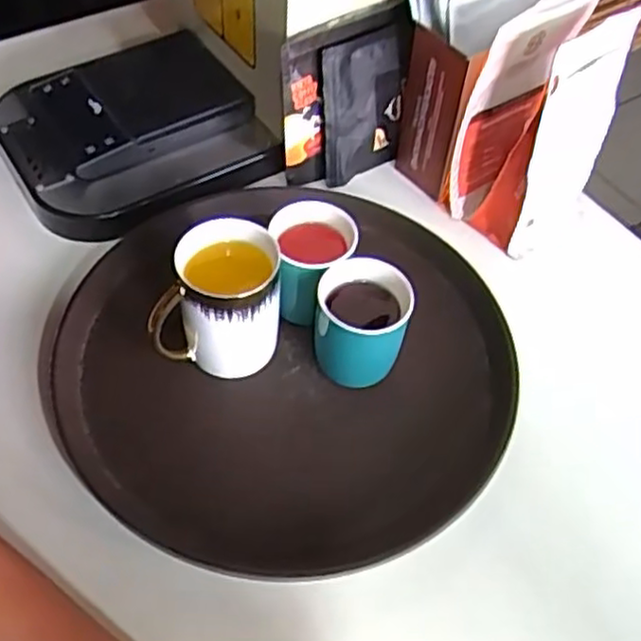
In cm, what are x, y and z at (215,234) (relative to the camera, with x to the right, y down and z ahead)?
(-7.5, -6.1, 51.6)

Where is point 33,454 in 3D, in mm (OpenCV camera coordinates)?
(-203, 95, 509)

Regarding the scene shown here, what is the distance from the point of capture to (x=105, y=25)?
2.790ft

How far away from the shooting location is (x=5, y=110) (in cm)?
68.8

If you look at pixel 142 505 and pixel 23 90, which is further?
pixel 23 90

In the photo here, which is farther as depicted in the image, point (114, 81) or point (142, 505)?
point (114, 81)

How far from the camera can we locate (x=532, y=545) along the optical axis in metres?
0.488

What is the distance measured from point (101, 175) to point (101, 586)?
0.357 m

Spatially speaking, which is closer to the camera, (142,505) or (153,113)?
(142,505)

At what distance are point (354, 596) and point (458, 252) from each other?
12.12 inches

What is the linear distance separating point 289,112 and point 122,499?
34.8 cm

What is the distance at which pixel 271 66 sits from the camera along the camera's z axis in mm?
659

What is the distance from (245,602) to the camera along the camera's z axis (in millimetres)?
454

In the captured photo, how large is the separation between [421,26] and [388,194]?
5.91 inches

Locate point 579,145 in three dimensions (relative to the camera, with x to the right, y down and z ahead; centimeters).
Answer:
(21.8, -14.8, 62.8)

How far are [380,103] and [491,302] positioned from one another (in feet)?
0.658

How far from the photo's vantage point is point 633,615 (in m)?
0.474

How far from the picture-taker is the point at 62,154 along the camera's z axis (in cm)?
64.6

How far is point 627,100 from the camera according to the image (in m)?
2.353

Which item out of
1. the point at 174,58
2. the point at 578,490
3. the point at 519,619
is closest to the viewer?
the point at 519,619

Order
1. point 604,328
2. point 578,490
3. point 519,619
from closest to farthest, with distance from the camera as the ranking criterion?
point 519,619 < point 578,490 < point 604,328

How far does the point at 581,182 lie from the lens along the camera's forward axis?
0.668m

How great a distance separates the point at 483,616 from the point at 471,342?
20.8cm
